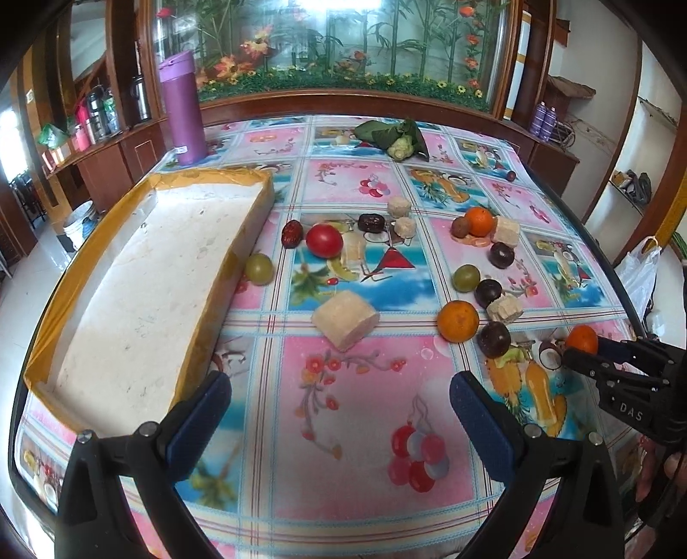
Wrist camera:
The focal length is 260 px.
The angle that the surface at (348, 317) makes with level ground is 12°.
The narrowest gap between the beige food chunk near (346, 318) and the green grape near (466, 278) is 8.7 centimetres.
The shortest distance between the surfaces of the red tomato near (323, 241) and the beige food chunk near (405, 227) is 6.0 centimetres.
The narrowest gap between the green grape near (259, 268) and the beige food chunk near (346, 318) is 6.0 centimetres.
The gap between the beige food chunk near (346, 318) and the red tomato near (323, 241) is 6.1 centimetres.
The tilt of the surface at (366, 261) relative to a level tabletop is 0°.
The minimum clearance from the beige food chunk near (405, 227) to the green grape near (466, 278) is 6.2 centimetres.
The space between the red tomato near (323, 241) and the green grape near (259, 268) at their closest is 3.5 centimetres.
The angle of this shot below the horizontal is 49°.
